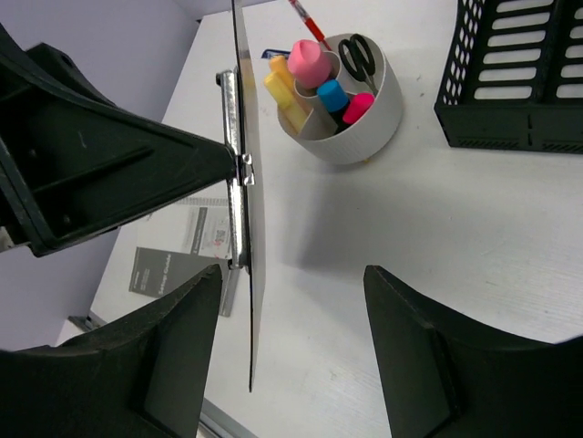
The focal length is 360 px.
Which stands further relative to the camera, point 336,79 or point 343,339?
point 343,339

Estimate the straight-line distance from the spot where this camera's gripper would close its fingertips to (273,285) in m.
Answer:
0.37

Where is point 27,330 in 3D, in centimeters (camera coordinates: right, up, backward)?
(-53.5, -21.8, -70.6)

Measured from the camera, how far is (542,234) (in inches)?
13.91

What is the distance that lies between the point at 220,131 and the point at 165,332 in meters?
0.62

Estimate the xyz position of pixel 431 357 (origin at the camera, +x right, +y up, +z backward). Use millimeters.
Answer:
(30, -30, -78)

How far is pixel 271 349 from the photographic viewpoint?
0.48m

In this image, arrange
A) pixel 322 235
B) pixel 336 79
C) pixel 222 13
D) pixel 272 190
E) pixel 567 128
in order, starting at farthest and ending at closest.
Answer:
pixel 222 13 > pixel 272 190 > pixel 322 235 > pixel 336 79 > pixel 567 128

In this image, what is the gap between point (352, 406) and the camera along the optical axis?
15.96 inches

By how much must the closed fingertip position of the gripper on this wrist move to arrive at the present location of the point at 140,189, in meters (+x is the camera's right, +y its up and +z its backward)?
(-0.065, 0.037, -0.006)

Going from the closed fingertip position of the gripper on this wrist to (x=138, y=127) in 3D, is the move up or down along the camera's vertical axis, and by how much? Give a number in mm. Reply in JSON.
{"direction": "up", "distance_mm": 64}

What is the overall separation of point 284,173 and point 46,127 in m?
0.42

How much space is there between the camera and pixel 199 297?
0.384 ft

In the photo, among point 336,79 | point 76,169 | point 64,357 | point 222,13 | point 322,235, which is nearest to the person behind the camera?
point 64,357

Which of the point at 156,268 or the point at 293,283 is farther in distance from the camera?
the point at 156,268

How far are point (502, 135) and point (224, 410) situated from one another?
488mm

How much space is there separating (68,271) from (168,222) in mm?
273

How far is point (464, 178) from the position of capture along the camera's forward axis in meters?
0.41

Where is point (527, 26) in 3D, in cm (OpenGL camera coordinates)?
(27.0, 22.6, -41.2)

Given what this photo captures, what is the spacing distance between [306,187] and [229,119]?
368mm

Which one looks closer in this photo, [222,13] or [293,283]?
[293,283]

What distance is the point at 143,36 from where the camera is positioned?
76.9 cm

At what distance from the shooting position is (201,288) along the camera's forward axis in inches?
4.80

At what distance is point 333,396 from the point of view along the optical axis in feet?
1.38

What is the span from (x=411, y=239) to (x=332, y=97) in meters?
0.19

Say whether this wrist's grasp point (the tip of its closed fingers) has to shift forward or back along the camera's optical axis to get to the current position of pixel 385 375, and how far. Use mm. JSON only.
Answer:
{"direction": "back", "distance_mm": 32}

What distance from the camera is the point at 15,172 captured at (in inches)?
5.58
